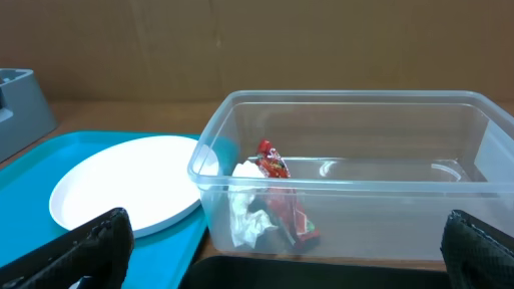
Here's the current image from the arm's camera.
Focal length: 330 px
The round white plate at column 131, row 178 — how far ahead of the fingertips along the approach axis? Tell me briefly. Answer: Approximately 10.4 inches.
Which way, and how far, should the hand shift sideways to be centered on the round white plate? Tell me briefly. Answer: About 7.8 inches to the left, I think.
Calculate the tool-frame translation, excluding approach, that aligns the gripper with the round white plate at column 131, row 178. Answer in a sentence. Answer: Go 7.8 inches to the left and 7.1 inches down.
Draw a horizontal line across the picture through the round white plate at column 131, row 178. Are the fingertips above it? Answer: No.
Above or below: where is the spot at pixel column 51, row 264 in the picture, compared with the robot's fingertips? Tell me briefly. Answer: The spot at pixel column 51, row 264 appears below the robot's fingertips in the picture.
